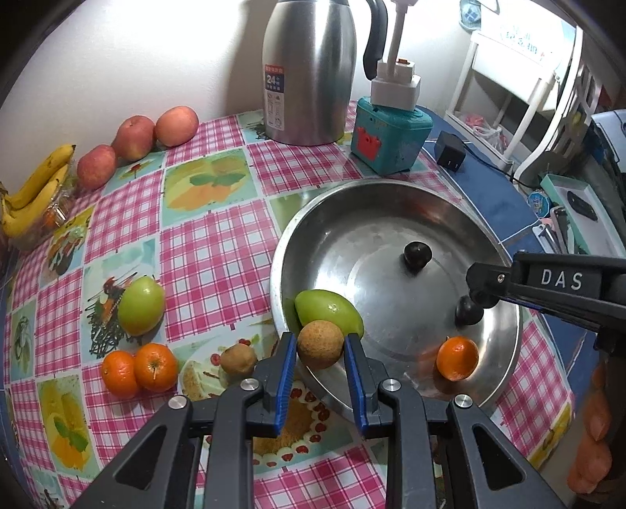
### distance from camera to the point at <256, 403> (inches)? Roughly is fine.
It's about 3 in away.

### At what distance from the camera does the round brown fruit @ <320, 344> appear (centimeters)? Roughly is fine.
Depth: 12 cm.

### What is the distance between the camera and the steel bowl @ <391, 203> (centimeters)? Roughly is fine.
24 cm.

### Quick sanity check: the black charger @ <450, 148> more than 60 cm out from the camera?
no

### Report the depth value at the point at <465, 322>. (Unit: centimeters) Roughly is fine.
The depth is 19 cm.

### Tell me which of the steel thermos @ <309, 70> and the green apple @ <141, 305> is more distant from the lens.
The steel thermos is farther.

